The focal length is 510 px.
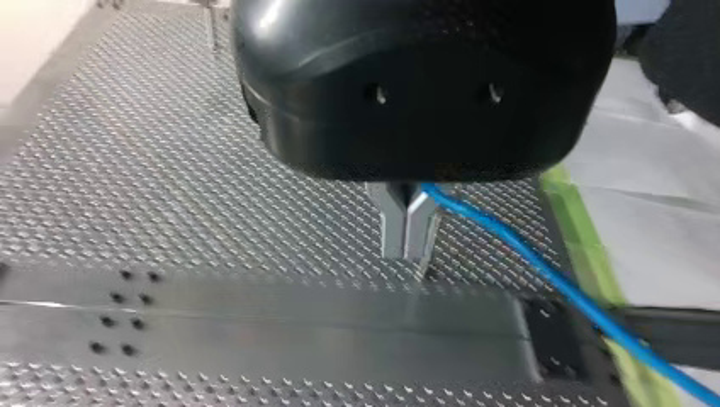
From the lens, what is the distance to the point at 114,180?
674 millimetres

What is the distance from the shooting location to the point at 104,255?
0.59 m

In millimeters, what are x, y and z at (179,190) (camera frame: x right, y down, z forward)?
(-244, -38, 675)

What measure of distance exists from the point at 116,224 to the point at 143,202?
0.146 feet

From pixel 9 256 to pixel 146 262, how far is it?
14.8cm

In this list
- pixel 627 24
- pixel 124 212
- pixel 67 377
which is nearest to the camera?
pixel 67 377

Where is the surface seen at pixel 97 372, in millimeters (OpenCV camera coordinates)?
(-257, 147, 497)

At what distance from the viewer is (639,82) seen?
1.04 m

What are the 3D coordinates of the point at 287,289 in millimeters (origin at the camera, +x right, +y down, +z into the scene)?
(-88, 79, 584)

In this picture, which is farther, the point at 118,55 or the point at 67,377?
the point at 118,55

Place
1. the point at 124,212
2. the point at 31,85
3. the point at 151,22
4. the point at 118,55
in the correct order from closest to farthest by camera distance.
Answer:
the point at 124,212, the point at 31,85, the point at 118,55, the point at 151,22

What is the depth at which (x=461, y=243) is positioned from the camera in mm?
661

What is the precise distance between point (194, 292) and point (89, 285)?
11.2 cm

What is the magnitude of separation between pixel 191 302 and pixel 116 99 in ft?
1.35

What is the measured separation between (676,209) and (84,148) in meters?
0.85

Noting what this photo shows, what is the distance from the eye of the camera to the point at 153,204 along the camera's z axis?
65.3cm

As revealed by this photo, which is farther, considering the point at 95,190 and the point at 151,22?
the point at 151,22

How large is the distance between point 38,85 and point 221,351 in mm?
565

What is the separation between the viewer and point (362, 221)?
67.0 centimetres

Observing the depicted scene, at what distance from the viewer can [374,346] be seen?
1.787 ft

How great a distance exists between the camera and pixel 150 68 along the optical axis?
862 mm

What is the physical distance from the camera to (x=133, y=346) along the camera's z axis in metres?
0.52
